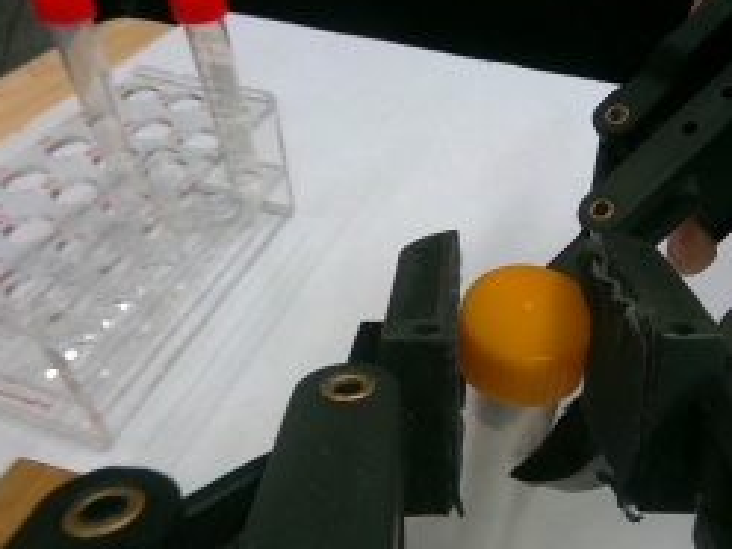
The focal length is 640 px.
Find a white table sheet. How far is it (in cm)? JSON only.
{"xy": [438, 140], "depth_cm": 41.1}
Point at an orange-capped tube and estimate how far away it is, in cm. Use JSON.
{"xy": [526, 311], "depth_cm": 8.5}
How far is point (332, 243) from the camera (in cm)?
33.8
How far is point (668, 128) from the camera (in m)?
0.135
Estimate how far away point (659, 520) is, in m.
0.236
